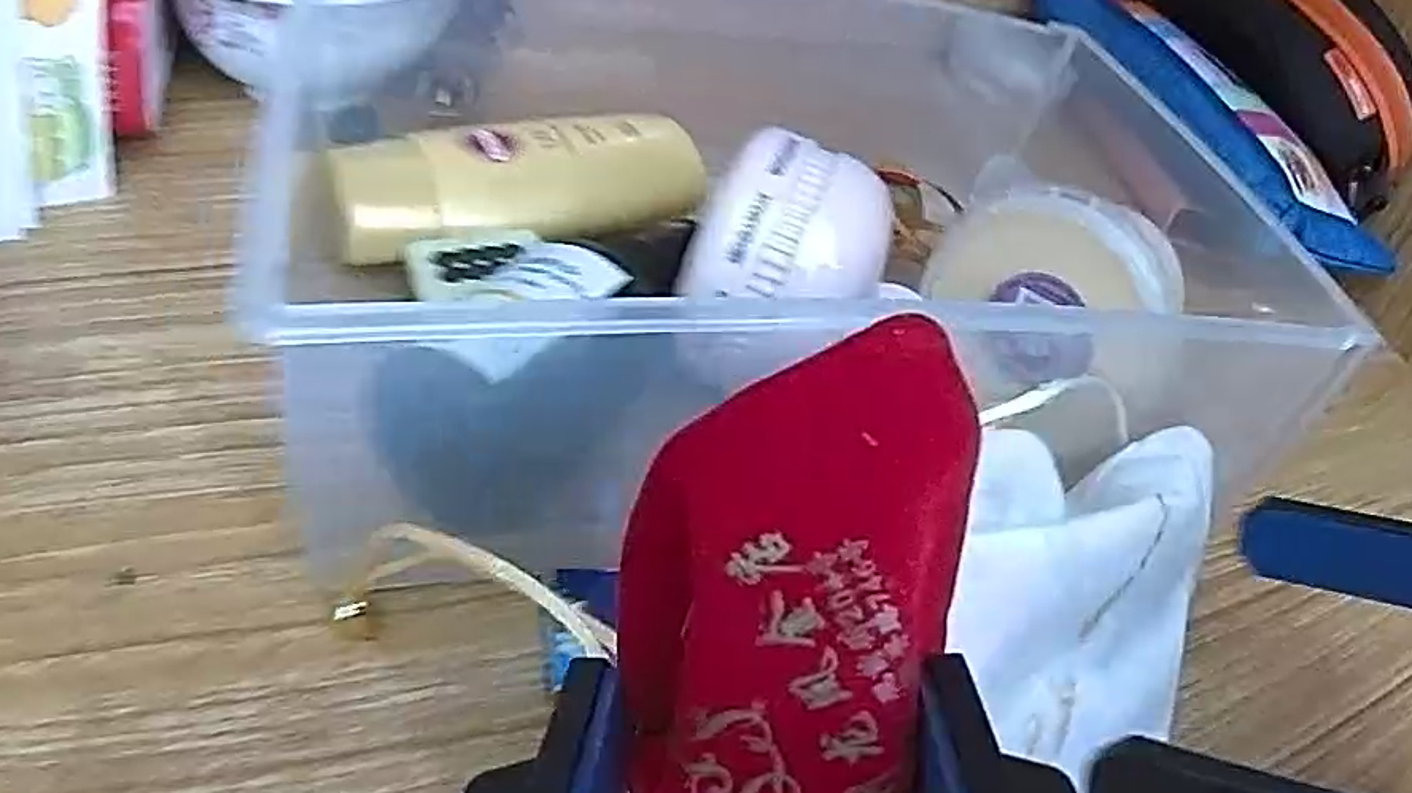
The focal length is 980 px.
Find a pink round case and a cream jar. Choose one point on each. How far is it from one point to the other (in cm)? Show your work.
Pink round case: pixel (791, 216), depth ≈ 19.7 cm
Cream jar: pixel (1053, 264), depth ≈ 22.9 cm
Difference across the image ≈ 6.5 cm
Depth difference = 22.9 − 19.7 = 3.2 cm
Distance = √(difference across the image² + depth difference²) = √(6.5² + 3.2²) = 7.2 cm
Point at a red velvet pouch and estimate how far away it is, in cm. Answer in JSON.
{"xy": [799, 622], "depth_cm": 10.8}
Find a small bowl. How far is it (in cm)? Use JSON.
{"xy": [298, 2], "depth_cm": 18.1}
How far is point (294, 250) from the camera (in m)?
0.13
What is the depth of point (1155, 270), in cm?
21.9
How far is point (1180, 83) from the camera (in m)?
0.39
